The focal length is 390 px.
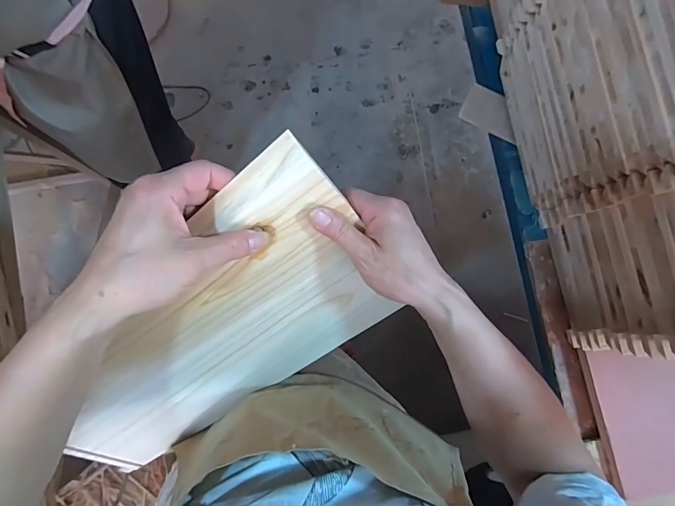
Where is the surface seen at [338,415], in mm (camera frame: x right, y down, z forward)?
(0, 150, 362)

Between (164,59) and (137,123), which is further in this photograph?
(164,59)

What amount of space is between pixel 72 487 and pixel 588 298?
59.80 inches

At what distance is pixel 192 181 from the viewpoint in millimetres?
293

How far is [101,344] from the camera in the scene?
288mm

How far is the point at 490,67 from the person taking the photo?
671 mm

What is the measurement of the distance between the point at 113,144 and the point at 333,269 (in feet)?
2.038

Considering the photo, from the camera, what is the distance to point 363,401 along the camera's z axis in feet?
1.370

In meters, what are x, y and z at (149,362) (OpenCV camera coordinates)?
(-0.188, 0.109, 0.391)

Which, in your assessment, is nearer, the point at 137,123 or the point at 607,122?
the point at 607,122

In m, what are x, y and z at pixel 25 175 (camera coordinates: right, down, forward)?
(-1.025, -0.255, 1.285)

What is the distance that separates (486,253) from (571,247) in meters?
0.895

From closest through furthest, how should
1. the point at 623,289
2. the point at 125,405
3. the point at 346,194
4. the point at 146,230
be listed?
the point at 146,230
the point at 346,194
the point at 125,405
the point at 623,289

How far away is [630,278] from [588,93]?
228 mm

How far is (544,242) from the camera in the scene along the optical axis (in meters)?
0.628

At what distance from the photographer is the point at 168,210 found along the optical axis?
0.275 meters

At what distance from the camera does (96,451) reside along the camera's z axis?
0.462m

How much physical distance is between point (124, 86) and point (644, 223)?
0.792 m

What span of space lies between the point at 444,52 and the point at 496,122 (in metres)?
1.074

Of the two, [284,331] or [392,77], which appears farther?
[392,77]

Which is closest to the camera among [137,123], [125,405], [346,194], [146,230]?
[146,230]

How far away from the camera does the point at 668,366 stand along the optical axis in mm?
570

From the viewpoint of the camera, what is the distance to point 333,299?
411 millimetres
